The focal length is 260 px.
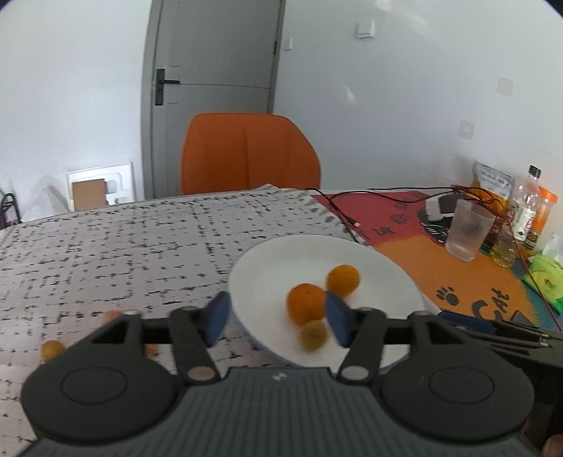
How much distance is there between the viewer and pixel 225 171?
756 mm

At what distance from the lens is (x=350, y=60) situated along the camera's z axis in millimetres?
966

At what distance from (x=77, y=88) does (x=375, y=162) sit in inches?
66.98

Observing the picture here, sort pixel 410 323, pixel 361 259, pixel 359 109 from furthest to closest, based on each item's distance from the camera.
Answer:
pixel 359 109 > pixel 361 259 > pixel 410 323

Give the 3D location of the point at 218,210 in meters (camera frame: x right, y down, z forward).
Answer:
(-0.106, -0.042, 0.451)

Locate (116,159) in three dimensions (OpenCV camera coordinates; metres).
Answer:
(-1.020, -0.473, 1.371)

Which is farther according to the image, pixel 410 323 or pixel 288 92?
pixel 288 92

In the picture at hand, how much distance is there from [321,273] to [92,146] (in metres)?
1.636

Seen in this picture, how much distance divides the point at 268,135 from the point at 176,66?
100.4cm

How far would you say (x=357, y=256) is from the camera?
1.070 feet

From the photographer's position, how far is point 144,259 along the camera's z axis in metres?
0.310

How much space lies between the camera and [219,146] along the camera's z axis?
0.733 metres

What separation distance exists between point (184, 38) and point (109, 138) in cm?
77.0

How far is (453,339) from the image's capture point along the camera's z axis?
7.1cm

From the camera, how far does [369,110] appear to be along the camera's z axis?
3.135 feet

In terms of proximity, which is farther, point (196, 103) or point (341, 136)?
point (196, 103)

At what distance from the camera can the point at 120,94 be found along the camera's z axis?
1188mm

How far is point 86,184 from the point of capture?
1287 millimetres

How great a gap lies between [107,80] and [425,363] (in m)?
1.768

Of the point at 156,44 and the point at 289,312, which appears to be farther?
the point at 156,44

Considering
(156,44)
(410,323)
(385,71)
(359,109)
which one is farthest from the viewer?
(156,44)

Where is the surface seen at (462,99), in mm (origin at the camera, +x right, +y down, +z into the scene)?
(572, -422, 586)

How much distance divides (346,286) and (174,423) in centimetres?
25.1
